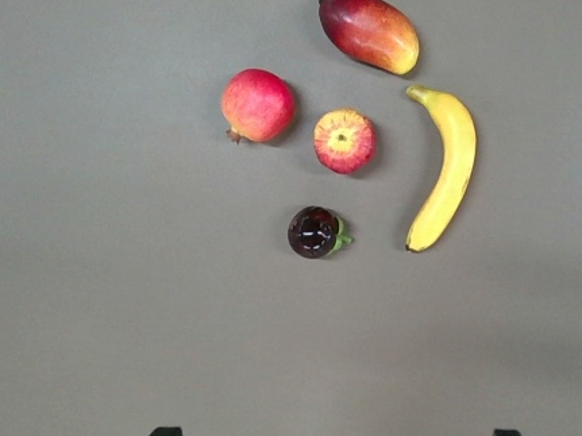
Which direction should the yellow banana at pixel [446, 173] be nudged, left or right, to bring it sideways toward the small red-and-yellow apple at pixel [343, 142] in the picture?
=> left
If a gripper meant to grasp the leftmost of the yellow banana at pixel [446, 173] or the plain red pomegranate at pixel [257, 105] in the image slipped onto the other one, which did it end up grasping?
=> the yellow banana
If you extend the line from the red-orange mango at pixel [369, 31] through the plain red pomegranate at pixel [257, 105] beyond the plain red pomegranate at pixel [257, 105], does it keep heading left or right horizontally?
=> left
